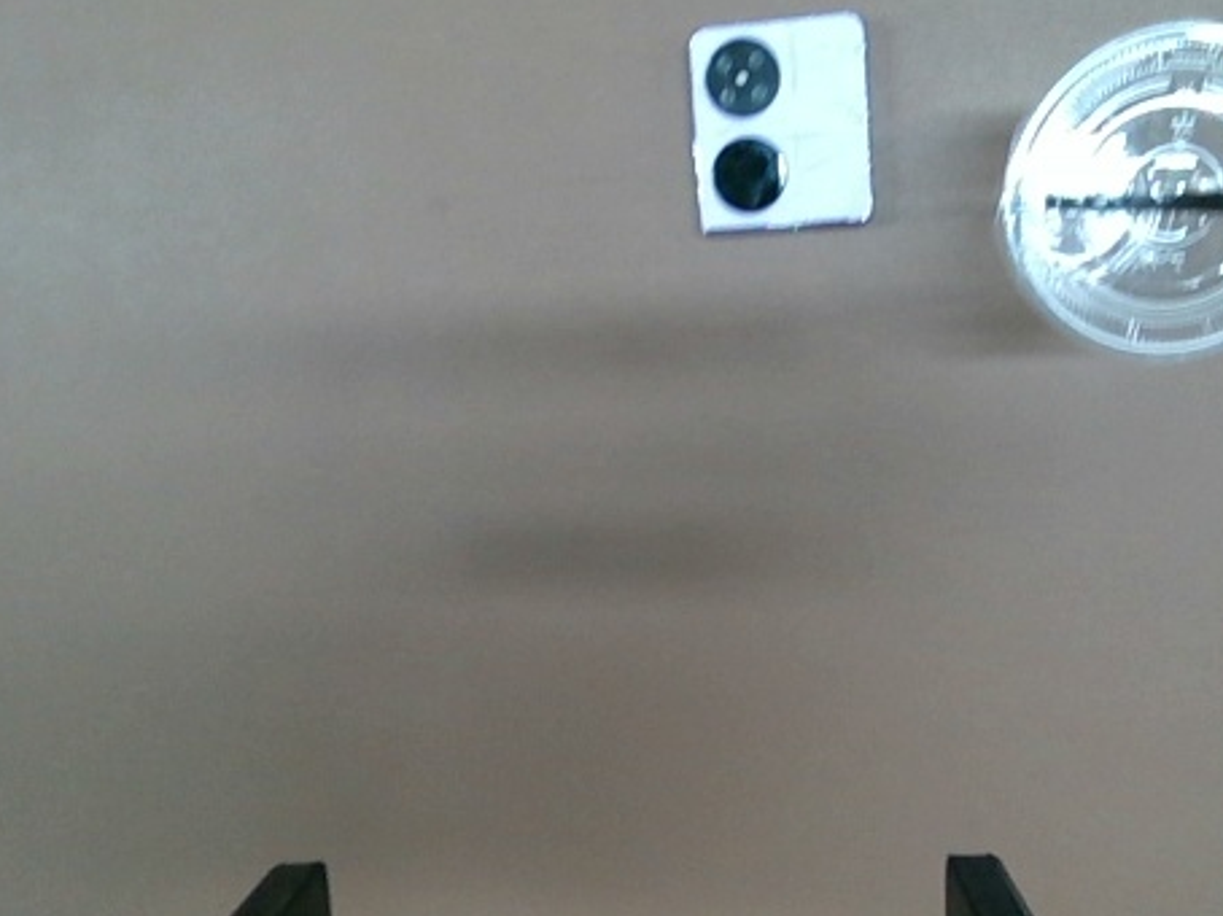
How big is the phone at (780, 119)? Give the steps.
True size ≈ 8.7 cm
Opposite edges: (775, 21), (787, 231)
Size in the image = √((787 − 775)² + (231 − 21)²) = 210 px
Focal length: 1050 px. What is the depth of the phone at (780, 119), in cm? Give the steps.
Depth = focal length × true size / size in the image = 1050 × 8.7 / 210 = 43.5 cm
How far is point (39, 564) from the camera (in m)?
0.558
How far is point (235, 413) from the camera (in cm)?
52.1
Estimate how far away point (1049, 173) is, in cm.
31.3
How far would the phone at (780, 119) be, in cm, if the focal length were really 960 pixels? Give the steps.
Depth = focal length × true size / size in the image = 960 × 8.7 / 210 = 39.8 cm
